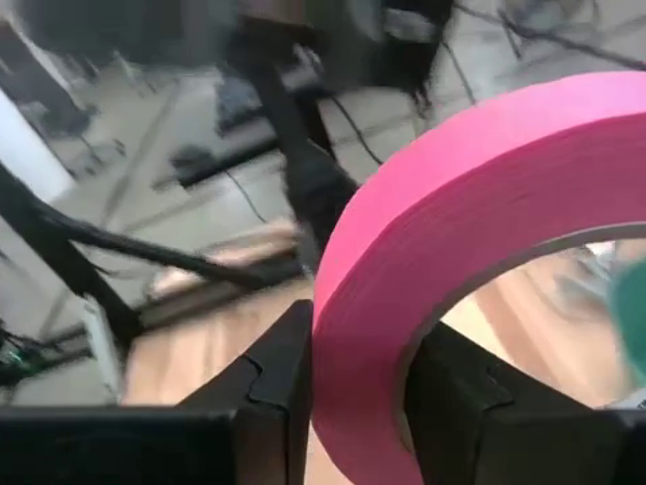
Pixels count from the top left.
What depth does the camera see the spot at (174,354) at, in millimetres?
about 637 millimetres
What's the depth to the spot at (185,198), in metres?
about 3.141 metres
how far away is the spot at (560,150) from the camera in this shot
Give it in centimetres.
about 6.3 centimetres
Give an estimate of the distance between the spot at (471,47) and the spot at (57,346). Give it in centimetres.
about 362.0 centimetres
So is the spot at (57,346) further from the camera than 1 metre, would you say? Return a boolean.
false
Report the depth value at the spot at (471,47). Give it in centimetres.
about 346.8 centimetres
